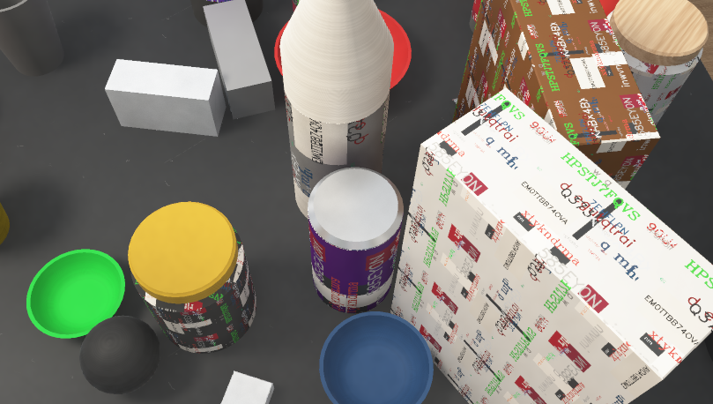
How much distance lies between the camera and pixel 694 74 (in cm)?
68.6

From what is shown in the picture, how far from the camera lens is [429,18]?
0.718 metres

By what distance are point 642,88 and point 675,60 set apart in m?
0.035

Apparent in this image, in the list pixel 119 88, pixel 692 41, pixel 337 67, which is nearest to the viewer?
pixel 337 67

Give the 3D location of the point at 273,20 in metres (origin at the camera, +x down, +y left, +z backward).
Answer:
(-0.194, 0.089, -0.711)

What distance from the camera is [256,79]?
2.013 feet

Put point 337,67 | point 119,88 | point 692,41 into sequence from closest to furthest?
point 337,67, point 692,41, point 119,88

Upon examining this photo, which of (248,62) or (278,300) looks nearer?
(278,300)

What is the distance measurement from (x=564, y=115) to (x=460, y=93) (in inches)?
7.97

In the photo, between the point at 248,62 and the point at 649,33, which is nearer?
the point at 649,33

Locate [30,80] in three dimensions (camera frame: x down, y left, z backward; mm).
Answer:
(-121, 325, -661)

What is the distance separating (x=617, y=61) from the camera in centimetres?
40.4

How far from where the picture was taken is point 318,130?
0.465 m

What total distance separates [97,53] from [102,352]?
1.143 feet

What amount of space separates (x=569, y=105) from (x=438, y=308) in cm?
15.8

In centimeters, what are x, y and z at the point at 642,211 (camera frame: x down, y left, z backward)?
(0.4, -13.9, -32.5)

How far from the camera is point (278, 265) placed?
0.563 m

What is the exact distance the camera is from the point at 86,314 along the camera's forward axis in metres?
0.533

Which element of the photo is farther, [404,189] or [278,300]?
[404,189]

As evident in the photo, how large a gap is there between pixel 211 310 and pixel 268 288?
104 mm

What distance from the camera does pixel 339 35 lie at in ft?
1.322

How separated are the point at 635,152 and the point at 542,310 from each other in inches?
4.68

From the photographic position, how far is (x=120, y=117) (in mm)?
623
